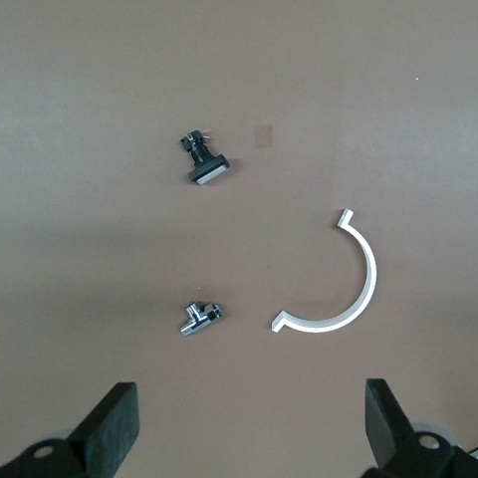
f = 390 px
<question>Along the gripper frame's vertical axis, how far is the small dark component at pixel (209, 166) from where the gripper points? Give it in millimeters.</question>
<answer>129 mm up.</answer>
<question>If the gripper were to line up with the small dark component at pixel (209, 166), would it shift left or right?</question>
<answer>Left.</answer>
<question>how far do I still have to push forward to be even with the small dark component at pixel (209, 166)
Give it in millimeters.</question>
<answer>Approx. 328 mm.</answer>
